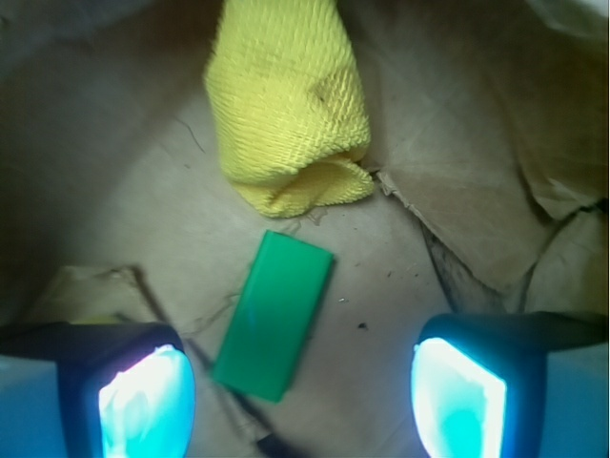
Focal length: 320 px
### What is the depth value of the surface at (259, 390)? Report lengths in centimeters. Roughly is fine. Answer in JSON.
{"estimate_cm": 12}

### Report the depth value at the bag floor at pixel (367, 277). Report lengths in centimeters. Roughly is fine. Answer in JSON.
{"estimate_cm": 13}

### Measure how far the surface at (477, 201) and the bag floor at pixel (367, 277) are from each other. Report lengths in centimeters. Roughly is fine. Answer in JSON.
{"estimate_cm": 6}

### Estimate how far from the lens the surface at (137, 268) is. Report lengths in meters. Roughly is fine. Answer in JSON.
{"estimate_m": 0.14}

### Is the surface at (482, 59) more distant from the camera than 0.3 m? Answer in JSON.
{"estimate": false}

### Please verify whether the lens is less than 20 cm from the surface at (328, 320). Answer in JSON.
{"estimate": true}

